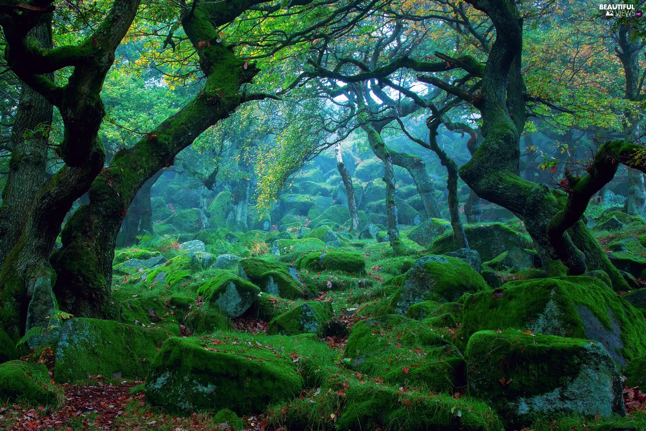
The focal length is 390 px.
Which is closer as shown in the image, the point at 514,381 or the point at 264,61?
the point at 514,381

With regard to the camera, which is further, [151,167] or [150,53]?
[150,53]

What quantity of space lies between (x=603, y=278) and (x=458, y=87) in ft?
26.3

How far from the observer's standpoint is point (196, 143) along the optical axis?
76.7 ft

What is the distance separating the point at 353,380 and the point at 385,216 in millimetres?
29893

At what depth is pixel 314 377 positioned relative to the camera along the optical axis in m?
5.32

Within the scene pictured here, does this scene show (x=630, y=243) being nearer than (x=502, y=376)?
No

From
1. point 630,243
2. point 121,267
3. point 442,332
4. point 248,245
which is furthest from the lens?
point 248,245

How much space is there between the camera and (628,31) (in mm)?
17188

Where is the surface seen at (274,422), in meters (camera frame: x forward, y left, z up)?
(4.59, 0.57, -2.45)

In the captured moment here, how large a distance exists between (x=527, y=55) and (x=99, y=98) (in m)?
20.6

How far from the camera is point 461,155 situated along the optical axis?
42.8 metres

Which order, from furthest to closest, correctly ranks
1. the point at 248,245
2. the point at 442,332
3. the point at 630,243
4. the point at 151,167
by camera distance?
1. the point at 248,245
2. the point at 630,243
3. the point at 151,167
4. the point at 442,332

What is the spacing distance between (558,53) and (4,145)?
27.1m

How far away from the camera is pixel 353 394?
468 centimetres

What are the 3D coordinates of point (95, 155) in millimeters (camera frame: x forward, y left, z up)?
(6297, 3692, 969)

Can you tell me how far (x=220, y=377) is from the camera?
16.3 ft

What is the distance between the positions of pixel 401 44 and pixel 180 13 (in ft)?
49.7

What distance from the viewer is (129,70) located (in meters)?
12.3

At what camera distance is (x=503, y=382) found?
4215mm

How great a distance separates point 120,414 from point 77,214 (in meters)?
3.94

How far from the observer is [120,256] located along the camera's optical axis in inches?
644

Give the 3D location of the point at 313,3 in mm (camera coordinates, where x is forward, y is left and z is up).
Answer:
(11648, 298, 6365)
